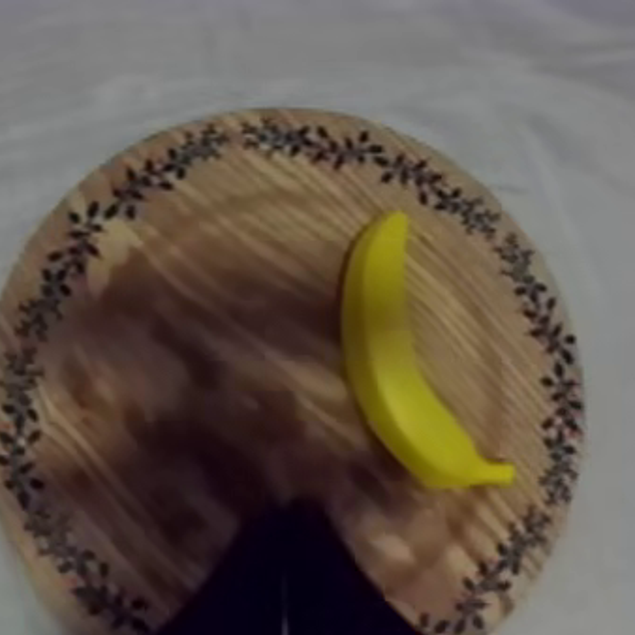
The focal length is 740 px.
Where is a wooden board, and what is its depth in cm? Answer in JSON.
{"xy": [173, 245], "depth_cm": 35.5}
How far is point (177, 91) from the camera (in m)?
0.37
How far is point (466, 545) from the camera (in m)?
0.35
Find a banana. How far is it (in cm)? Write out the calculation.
Position in the image: (391, 367)
Opposite edges: (353, 243), (457, 487)
Size in the image = √((457 − 353)² + (487 − 243)²) = 265 px
Actual size ≈ 12.7 cm
Depth = focal length × actual size ÷ size in the image = 740 × 12.7 ÷ 265 = 35.5 cm
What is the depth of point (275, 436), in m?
0.35
